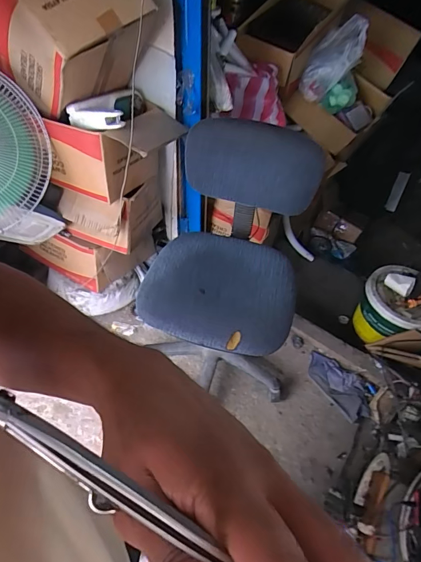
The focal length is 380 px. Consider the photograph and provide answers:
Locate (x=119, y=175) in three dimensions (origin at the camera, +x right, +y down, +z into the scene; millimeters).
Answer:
(-268, -311, 1108)

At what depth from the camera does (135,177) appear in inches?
45.73

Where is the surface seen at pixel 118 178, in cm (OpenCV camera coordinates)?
(-27.3, -30.3, 111.4)

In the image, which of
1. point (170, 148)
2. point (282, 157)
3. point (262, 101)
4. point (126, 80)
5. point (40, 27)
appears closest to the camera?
point (40, 27)

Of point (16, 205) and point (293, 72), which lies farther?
point (293, 72)

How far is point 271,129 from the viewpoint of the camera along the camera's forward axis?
3.149 ft

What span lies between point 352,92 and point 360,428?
1.288 meters

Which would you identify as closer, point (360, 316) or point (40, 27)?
point (40, 27)

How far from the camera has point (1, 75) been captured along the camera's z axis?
90.4 cm

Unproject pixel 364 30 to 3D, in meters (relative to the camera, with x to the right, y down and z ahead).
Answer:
(0.559, -0.911, 1.344)

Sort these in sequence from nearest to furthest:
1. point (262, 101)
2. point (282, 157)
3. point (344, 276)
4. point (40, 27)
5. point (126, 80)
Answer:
point (40, 27) → point (282, 157) → point (126, 80) → point (262, 101) → point (344, 276)

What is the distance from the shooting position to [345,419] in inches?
53.40

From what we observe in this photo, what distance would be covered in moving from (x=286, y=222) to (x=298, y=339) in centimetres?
47.4

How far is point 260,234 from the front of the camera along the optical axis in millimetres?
1492

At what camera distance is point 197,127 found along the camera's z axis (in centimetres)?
99.3

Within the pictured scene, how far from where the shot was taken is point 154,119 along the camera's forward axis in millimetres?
1105

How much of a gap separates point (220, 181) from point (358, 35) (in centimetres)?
83.1

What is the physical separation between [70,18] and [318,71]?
1048 mm

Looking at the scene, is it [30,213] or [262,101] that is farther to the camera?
[262,101]

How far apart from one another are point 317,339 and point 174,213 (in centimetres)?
77.4

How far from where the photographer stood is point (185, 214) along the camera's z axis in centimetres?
154.9

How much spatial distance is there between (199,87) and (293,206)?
420mm

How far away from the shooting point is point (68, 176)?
3.647ft
